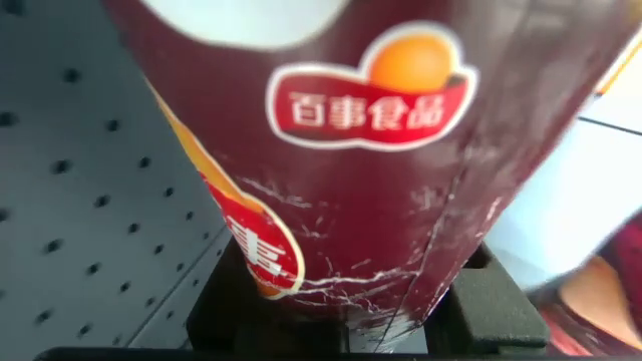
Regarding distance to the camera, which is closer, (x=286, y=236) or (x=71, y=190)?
(x=286, y=236)

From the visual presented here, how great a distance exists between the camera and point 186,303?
22.6 centimetres

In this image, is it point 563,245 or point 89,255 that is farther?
point 563,245

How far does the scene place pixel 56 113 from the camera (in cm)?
12.4

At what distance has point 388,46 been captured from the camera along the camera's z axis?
3.0 cm

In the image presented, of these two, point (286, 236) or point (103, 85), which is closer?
point (286, 236)

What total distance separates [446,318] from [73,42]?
0.153 m

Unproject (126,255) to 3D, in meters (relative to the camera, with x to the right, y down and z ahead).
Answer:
(-0.103, 0.038, 0.173)

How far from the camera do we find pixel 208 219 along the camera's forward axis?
0.213 metres

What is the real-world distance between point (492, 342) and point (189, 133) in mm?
64

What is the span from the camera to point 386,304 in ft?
0.211

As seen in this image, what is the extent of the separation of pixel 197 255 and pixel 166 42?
0.207 meters

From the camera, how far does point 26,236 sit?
0.428ft

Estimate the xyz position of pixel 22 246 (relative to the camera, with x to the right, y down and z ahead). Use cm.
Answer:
(-12.0, 2.5, 13.0)

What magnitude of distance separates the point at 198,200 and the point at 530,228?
0.873 ft

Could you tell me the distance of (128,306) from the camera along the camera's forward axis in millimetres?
187

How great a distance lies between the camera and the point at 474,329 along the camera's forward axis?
63 millimetres

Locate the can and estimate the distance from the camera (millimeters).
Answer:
(381, 150), 37 millimeters
